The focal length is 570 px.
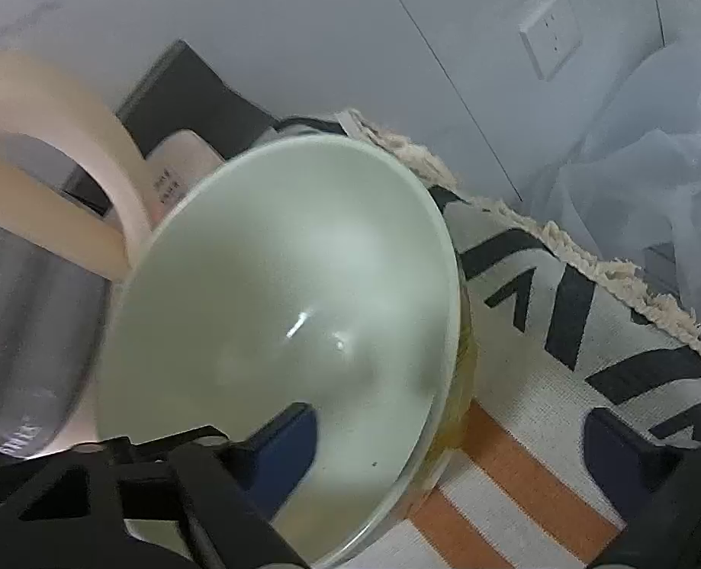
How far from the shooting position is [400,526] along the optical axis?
0.192m

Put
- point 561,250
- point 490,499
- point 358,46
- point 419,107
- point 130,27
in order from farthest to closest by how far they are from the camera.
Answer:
1. point 419,107
2. point 358,46
3. point 130,27
4. point 561,250
5. point 490,499

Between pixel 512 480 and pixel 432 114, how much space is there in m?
0.449

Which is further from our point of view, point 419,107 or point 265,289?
point 419,107

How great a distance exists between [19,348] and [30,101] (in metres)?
0.104

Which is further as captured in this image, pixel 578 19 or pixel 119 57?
pixel 578 19

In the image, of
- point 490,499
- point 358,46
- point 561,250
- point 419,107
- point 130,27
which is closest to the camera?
point 490,499

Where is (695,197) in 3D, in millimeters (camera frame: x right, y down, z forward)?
(416, -109, 596)

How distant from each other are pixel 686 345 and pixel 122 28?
382 millimetres

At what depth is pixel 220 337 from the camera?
223mm

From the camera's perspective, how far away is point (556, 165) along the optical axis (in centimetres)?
72.3

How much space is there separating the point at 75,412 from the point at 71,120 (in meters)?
0.134

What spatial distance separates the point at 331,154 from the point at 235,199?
0.052 metres

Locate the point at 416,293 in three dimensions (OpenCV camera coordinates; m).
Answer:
(0.021, 0.003, 0.179)

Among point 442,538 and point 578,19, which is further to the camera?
point 578,19

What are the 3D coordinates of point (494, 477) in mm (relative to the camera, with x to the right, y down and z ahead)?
(47, 65, 179)

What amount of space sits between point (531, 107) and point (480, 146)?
0.295ft

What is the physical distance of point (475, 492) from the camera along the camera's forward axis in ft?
0.594

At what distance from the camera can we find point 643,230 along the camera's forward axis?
2.085 feet

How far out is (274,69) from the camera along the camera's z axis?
42.9 centimetres

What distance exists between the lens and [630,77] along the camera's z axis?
2.220ft

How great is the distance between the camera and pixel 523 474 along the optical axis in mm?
173

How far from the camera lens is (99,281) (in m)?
0.252
